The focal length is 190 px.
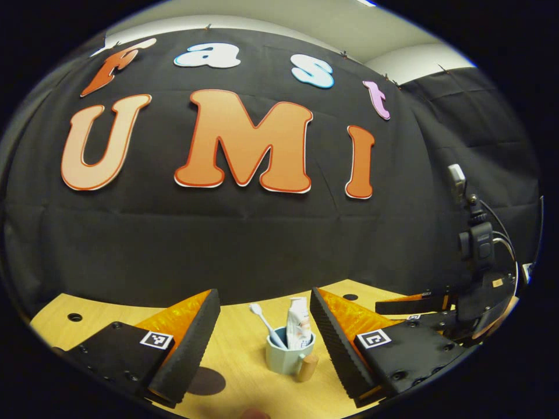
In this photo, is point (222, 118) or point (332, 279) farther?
point (332, 279)

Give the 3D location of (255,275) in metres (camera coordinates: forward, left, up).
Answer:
(0.524, 0.069, -0.226)

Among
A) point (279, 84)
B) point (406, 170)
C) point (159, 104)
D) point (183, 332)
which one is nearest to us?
point (183, 332)

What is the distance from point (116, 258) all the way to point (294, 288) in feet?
1.895

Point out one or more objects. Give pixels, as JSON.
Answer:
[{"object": "coaster", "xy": [205, 381]}]

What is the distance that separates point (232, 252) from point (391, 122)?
3.347 feet

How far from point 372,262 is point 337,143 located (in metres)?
0.607

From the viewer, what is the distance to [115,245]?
0.339 meters

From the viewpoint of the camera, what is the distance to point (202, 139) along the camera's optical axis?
42.1cm

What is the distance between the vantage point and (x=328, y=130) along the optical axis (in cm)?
58.4

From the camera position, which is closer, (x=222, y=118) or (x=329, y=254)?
(x=222, y=118)

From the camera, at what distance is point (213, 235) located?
460mm

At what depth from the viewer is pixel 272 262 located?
54.4 centimetres

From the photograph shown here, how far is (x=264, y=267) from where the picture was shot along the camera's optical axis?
53.4 cm

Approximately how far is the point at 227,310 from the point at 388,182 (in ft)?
2.856

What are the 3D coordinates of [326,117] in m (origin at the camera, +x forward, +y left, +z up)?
(0.578, -0.175, 0.372)

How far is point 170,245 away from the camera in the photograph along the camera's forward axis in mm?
412

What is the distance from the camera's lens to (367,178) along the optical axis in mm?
684
